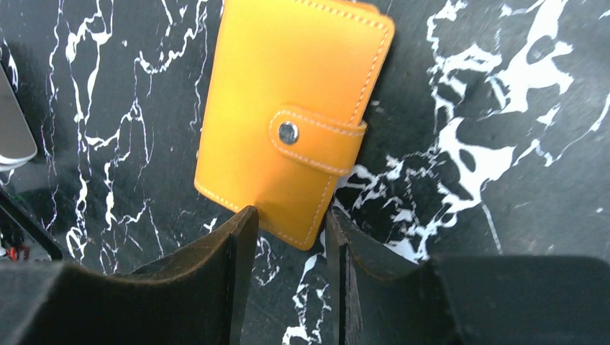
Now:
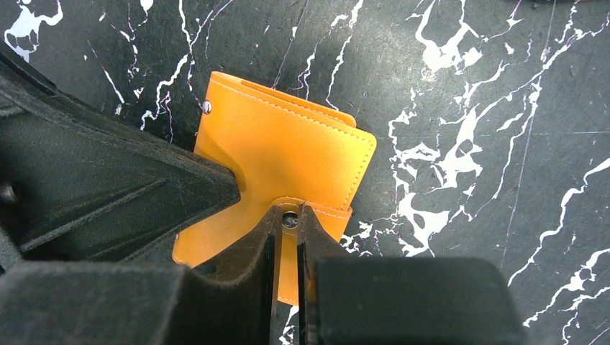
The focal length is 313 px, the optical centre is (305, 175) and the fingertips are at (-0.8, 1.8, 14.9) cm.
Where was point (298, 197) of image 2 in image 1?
[299, 105]
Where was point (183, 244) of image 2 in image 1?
[202, 169]
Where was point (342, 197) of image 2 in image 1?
[351, 105]
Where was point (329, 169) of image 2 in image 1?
[335, 67]
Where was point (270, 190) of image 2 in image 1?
[269, 96]
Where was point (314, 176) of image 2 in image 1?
[318, 77]
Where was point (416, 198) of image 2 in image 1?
[464, 125]
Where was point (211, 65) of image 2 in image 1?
out of view
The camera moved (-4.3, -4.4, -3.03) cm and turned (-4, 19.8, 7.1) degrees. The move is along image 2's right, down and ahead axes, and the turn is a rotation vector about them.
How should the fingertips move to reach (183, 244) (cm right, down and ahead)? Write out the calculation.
In image 1: (202, 169)
Lens distortion: small
Corrected for the turn = (202, 169) rotated by (4, -19.8, -7.1) degrees = (59, 167)
Parallax in x = 59 − 183 = -124 px
Pixels from centre = 59 − 305 = -246 px
Depth = (focal length × move right − pixels from centre × move ahead) ÷ parallax = (313 × (-4.3) − (-246) × (-3.03)) ÷ (-124) = (-1345.9 − 745.38) ÷ (-124) = -2091.28 ÷ (-124) = 16.9 cm
Right of the camera = (x − centre x) × depth ÷ focal length = (183 − 305) × 16.9 ÷ 313 = -6.6 cm
Down from the camera = (y − centre y) × depth ÷ focal length = (244 − 175) × 16.9 ÷ 313 = 3.7 cm
From the fingertips = (right, down, depth) − fingertips = (-6.6, 3.7, 16.9) − (-0.8, 1.8, 14.9) = (-5.8, 1.9, 2.0) cm
Between the fingers? no
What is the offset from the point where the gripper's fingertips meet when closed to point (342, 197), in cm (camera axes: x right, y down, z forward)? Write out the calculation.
In image 1: (351, 105)
Lens distortion: small
Corrected for the turn = (351, 105) rotated by (4, -19.8, -7.1) degrees = (231, 82)
Parallax in y = 82 − 197 = -115 px
Pixels from centre = 82 − 175 = -93 px
Depth = (focal length × move down − pixels from centre × move ahead) ÷ parallax = (313 × (-4.4) − (-93) × (-3.03)) ÷ (-115) = (-1377.2 − 281.79) ÷ (-115) = -1658.99 ÷ (-115) = 14.4 cm
Right of the camera = (x − centre x) × depth ÷ focal length = (342 − 305) × 14.4 ÷ 313 = 1.7 cm
Down from the camera = (y − centre y) × depth ÷ focal length = (197 − 175) × 14.4 ÷ 313 = 1.0 cm
From the fingertips = (right, down, depth) − fingertips = (1.7, 1.0, 14.4) − (-0.8, 1.8, 14.9) = (2.5, -0.8, -0.5) cm
Between the fingers? maybe
